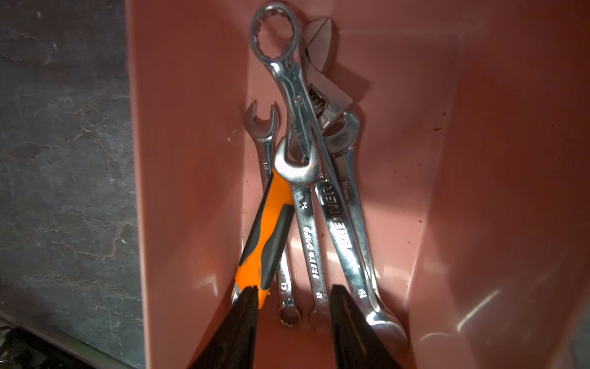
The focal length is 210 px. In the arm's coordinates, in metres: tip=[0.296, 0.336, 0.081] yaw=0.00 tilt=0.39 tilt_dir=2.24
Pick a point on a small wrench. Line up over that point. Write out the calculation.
Small wrench: at (300, 176)
Where the gripper would land: (312, 242)
Offset right in the picture ≈ -0.008 m
Offset up in the picture ≈ 0.047 m
Picture right, in the arm's axes = (cos(yaw), sin(yaw)) = (cos(0.00), sin(0.00)) = (1.000, 0.000)
Picture up, in the arm's axes = (-sin(yaw), cos(yaw)) = (0.000, 1.000)
Move = offset right × picture right + offset up × picture up = -0.008 × (1.000, 0.000) + 0.047 × (0.000, 1.000) = (-0.008, 0.047) m
Target = tip + move = (0.296, 0.336) + (-0.008, 0.047) = (0.288, 0.383) m
Distance to move = √((-0.008)² + 0.047²) = 0.048 m
Lined up before moving (within 0.02 m)? 0.048 ≥ 0.02, so no
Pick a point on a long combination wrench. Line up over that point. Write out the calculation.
Long combination wrench: at (283, 67)
Where the gripper would land: (312, 242)
Offset right in the picture ≈ -0.019 m
Offset up in the picture ≈ 0.109 m
Picture right, in the arm's axes = (cos(yaw), sin(yaw)) = (cos(0.00), sin(0.00)) = (1.000, 0.000)
Picture up, in the arm's axes = (-sin(yaw), cos(yaw)) = (0.000, 1.000)
Move = offset right × picture right + offset up × picture up = -0.019 × (1.000, 0.000) + 0.109 × (0.000, 1.000) = (-0.019, 0.109) m
Target = tip + move = (0.296, 0.336) + (-0.019, 0.109) = (0.277, 0.445) m
Distance to move = √((-0.019)² + 0.109²) = 0.111 m
Lined up before moving (within 0.02 m)? 0.111 ≥ 0.02, so no
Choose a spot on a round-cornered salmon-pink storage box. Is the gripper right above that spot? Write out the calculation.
Round-cornered salmon-pink storage box: at (429, 49)
Where the gripper would land: (312, 242)
Offset right in the picture ≈ 0.066 m
Offset up in the picture ≈ 0.119 m
Picture right, in the arm's axes = (cos(yaw), sin(yaw)) = (cos(0.00), sin(0.00)) = (1.000, 0.000)
Picture up, in the arm's axes = (-sin(yaw), cos(yaw)) = (0.000, 1.000)
Move = offset right × picture right + offset up × picture up = 0.066 × (1.000, 0.000) + 0.119 × (0.000, 1.000) = (0.066, 0.119) m
Target = tip + move = (0.296, 0.336) + (0.066, 0.119) = (0.362, 0.455) m
Distance to move = √(0.066² + 0.119²) = 0.136 m
Lined up (within 0.02 m)? 0.136 ≥ 0.02, so no
